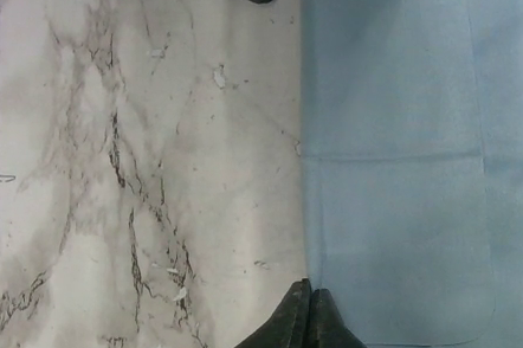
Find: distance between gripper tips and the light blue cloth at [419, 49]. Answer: Close to 88 mm.
